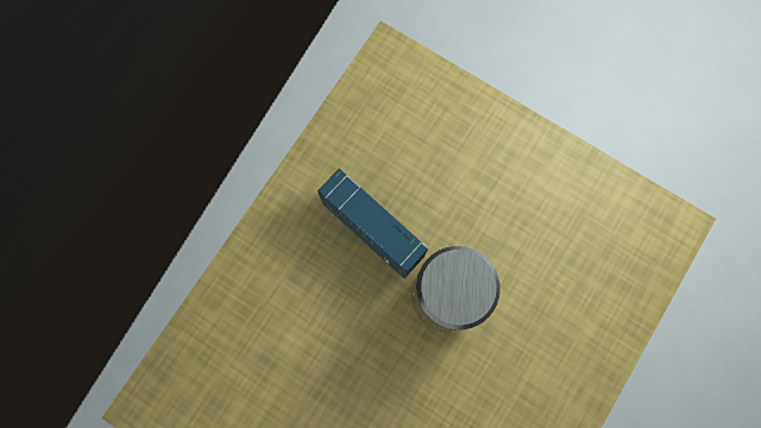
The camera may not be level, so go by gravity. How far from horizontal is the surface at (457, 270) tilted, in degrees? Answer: 0°
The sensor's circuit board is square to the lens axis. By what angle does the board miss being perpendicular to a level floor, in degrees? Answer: 78°
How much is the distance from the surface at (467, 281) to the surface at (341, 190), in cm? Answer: 15.4 cm
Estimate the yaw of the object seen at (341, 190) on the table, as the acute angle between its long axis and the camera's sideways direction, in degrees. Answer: 43°
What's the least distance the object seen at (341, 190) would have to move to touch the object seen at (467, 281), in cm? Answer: 0.7 cm
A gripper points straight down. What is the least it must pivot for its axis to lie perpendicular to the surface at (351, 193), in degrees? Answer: 0°
